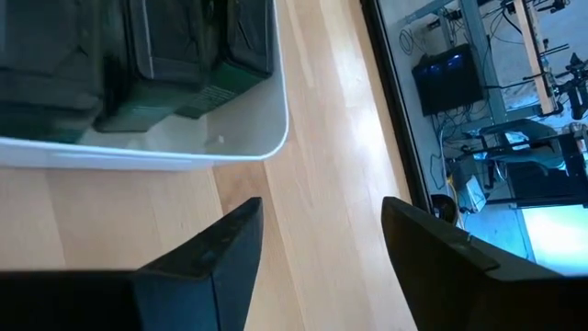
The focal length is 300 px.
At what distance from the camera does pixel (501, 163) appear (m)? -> 3.126
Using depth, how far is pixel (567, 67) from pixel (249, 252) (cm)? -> 314.8
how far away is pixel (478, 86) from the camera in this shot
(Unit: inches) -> 91.5
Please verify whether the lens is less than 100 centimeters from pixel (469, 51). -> No
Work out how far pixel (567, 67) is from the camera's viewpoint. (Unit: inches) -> 89.8
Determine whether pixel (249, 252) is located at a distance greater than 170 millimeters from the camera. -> No
